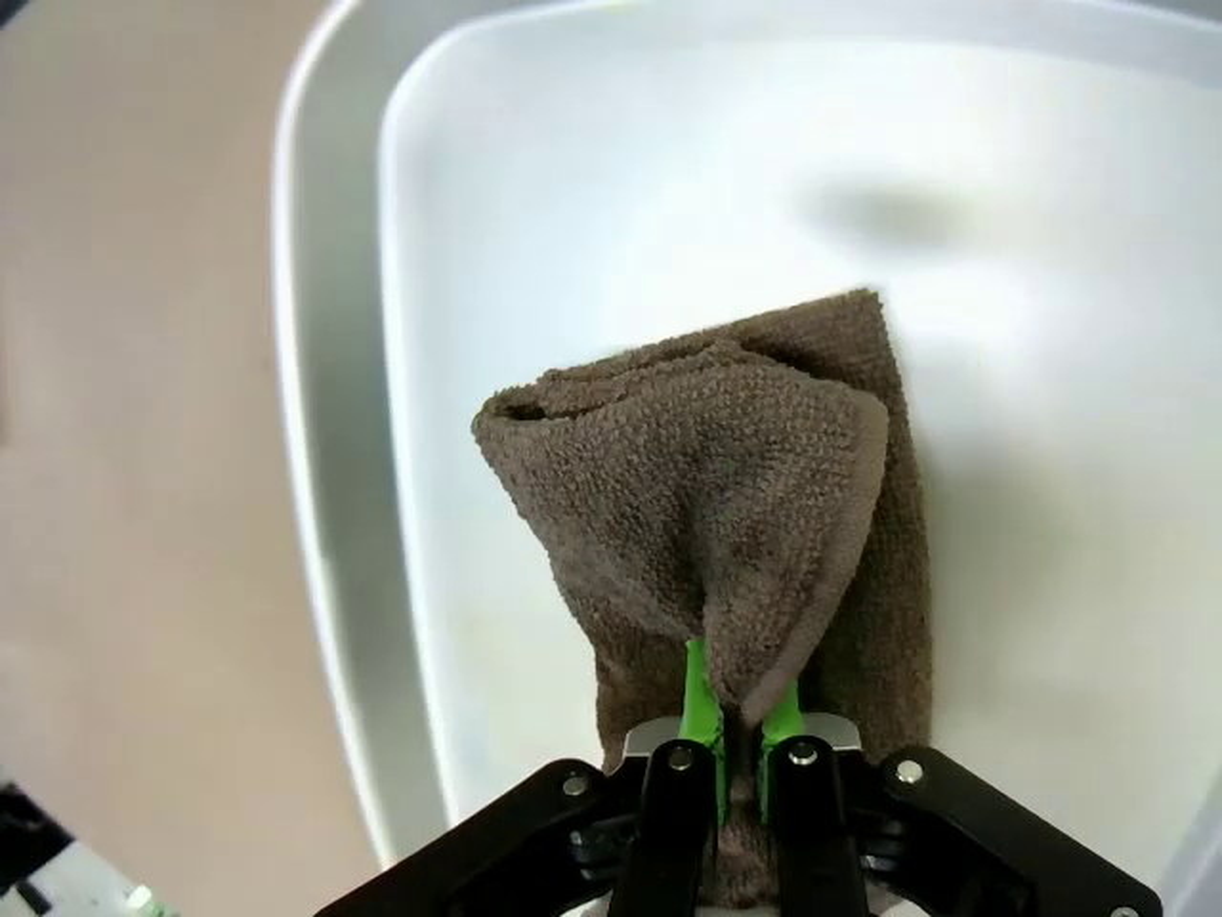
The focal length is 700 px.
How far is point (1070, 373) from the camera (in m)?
0.12
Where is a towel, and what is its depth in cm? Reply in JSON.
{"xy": [724, 516], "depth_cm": 12.3}
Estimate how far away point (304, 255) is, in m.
0.15
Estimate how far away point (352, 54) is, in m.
0.14
